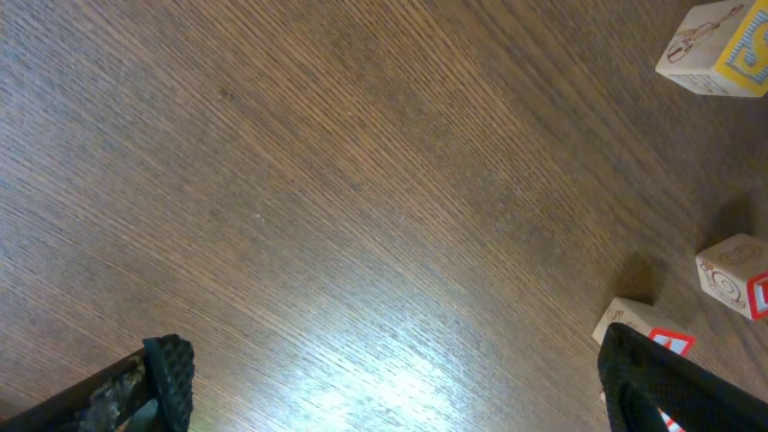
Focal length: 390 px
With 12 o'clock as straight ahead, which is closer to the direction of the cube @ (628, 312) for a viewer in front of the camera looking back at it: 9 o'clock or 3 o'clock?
9 o'clock.
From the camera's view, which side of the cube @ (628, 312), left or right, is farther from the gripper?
Right.
